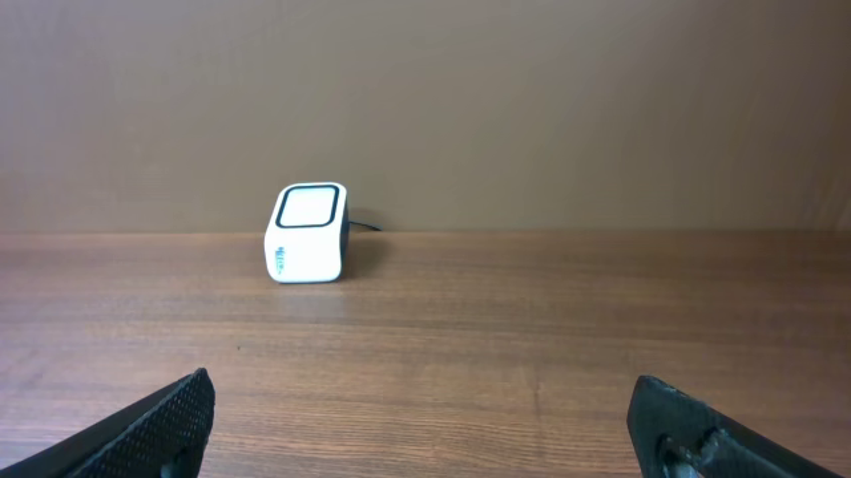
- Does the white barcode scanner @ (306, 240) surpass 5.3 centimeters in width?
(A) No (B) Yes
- (B) Yes
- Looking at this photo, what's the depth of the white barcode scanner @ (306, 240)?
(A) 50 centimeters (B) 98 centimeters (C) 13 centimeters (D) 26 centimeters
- (A) 50 centimeters
